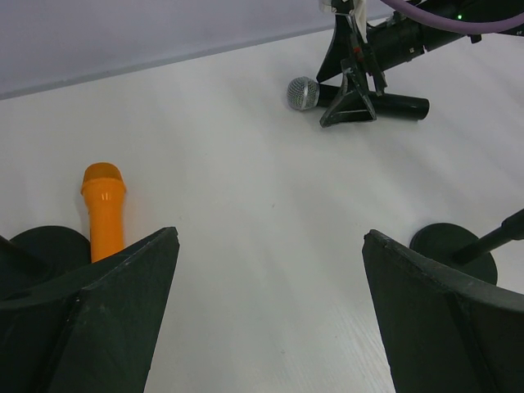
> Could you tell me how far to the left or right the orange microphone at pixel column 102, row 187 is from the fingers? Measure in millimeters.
Left by 192 mm.
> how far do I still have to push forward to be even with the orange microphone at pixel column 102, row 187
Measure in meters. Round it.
0.16 m.
